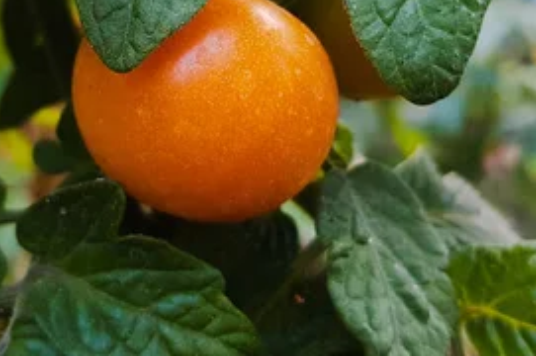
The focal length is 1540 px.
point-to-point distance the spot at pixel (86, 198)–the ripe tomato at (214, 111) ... 0.04 metres
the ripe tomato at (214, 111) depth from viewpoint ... 0.22 metres
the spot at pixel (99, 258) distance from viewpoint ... 0.24 metres
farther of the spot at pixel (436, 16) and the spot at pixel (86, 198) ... The spot at pixel (86, 198)
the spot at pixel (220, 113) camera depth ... 0.22 metres
